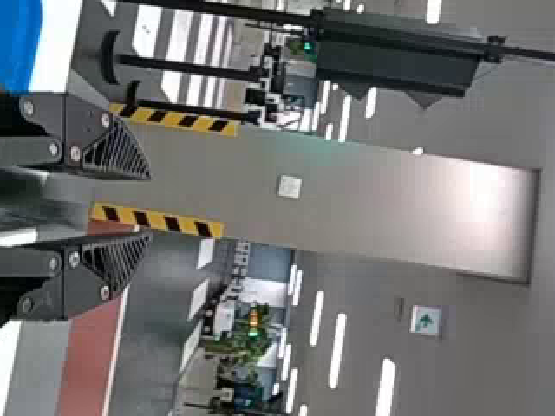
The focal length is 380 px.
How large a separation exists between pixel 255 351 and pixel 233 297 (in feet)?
6.674

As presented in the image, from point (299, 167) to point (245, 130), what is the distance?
0.399 m

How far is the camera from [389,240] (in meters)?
2.269

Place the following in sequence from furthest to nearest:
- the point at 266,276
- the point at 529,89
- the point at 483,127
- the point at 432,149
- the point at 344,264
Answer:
the point at 266,276 → the point at 344,264 → the point at 432,149 → the point at 483,127 → the point at 529,89

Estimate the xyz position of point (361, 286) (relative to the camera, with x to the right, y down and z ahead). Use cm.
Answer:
(129.5, 122.2, 583.7)

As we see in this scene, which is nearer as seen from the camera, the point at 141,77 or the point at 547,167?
the point at 547,167

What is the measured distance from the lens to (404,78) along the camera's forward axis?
1.708 meters

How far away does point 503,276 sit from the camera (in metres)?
2.282

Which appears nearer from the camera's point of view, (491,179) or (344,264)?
(491,179)

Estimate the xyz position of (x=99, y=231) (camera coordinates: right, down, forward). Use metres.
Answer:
(-1.171, 0.154, 2.438)

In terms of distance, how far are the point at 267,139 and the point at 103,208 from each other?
3.546ft

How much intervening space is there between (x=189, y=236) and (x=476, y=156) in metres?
4.010

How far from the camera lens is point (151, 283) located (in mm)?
3890

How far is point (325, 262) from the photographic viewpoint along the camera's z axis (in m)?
8.773

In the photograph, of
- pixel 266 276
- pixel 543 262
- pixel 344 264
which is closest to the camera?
pixel 543 262

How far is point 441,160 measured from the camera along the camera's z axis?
2.332 meters

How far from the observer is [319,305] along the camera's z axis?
8.522 m

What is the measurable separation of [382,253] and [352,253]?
176mm

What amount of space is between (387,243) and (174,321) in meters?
4.109

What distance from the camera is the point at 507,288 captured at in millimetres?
2474

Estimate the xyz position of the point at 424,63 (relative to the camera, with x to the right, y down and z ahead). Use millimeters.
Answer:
(652, -647, 1677)

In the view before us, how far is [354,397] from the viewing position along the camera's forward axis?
523.9 centimetres

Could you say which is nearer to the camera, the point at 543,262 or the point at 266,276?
the point at 543,262
